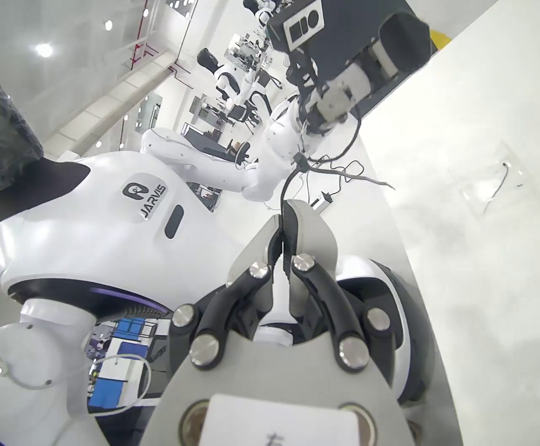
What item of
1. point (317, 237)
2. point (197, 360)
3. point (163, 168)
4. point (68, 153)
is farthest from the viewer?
point (68, 153)

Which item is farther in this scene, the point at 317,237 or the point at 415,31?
the point at 415,31

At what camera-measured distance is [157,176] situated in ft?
1.17

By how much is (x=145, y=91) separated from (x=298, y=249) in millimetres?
8185

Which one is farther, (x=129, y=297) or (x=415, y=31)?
(x=129, y=297)

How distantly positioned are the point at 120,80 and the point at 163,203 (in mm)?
8028

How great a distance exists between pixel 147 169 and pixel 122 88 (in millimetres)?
7759

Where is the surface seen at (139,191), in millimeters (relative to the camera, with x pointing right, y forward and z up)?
(-223, 316, 35)

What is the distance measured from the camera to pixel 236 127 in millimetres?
5443

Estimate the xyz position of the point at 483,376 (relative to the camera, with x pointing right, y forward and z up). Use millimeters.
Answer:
(280, 254, -225)

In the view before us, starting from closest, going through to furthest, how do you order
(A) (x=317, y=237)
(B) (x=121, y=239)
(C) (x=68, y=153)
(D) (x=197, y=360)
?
(D) (x=197, y=360)
(A) (x=317, y=237)
(B) (x=121, y=239)
(C) (x=68, y=153)

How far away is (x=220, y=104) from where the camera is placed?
5.28m

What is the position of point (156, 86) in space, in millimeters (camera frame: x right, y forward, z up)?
(-3902, 6213, 4045)

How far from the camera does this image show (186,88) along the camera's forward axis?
5.91m

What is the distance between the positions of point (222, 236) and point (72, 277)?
0.28 m

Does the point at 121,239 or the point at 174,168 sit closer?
the point at 121,239

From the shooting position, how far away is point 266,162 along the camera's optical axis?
0.46 m

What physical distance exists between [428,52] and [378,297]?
31.95 inches

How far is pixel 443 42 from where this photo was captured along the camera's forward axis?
1.41 metres

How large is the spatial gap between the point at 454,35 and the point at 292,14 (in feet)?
6.71

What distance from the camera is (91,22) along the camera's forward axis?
4257mm

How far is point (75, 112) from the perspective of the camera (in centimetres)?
509.3

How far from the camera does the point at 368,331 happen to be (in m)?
0.07
